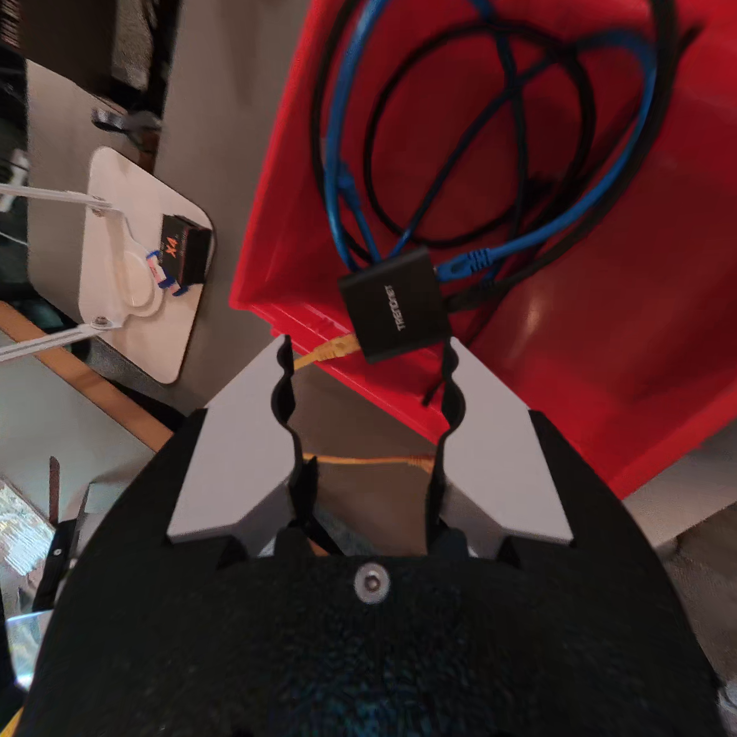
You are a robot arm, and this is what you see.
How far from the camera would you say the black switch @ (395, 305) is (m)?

The camera is 0.165m from the black switch @ (395, 305).

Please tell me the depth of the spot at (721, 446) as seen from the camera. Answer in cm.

It's about 22.3cm away.

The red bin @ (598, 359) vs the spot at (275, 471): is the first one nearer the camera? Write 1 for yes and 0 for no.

0

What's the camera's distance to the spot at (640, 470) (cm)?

The spot at (640, 470) sits about 19.9cm away.

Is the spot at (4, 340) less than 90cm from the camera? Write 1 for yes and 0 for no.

1

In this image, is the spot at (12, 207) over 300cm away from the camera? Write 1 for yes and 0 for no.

0

